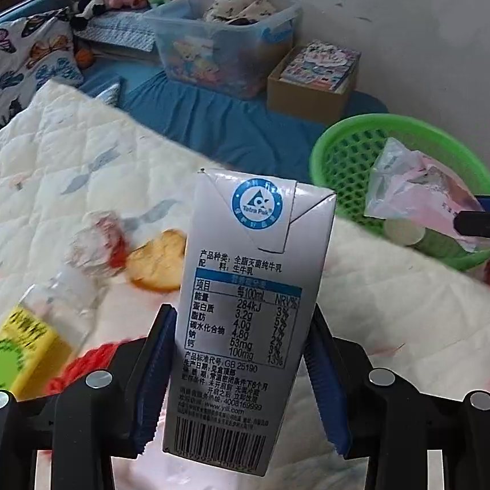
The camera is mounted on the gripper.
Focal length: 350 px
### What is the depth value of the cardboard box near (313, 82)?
911 millimetres.

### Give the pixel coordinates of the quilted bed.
(19, 190)

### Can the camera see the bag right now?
Yes.

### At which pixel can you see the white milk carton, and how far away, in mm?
(248, 294), 101 millimetres

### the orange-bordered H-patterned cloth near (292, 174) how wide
Not in view.

